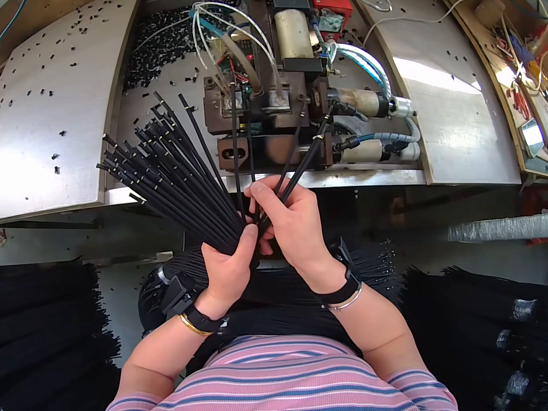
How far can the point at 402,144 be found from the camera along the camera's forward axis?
278 millimetres

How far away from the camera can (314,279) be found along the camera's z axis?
0.945 ft

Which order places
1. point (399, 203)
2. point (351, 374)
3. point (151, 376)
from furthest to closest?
point (399, 203), point (151, 376), point (351, 374)

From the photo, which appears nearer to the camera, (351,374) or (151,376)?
(351,374)

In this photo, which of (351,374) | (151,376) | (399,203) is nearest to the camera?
(351,374)

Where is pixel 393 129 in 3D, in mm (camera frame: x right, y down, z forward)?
(251, -159, 455)

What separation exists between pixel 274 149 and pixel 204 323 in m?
0.248

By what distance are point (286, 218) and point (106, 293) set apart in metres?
1.135

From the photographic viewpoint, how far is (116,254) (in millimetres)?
950

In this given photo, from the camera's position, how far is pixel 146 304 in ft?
1.690

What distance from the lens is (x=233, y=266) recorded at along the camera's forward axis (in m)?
0.285

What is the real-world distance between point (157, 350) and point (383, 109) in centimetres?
46.3

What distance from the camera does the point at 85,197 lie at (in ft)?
0.950

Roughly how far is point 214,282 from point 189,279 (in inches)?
1.62

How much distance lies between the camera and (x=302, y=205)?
0.279 meters

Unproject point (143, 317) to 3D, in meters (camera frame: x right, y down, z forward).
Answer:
(-0.332, 0.290, 0.527)

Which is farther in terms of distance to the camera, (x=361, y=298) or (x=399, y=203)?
(x=399, y=203)

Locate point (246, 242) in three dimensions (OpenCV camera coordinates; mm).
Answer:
(-32, 43, 284)

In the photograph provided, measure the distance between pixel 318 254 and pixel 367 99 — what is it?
0.666 ft

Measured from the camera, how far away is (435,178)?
342 millimetres

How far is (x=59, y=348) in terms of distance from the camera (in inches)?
15.48

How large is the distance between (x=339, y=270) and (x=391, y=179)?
17.1cm
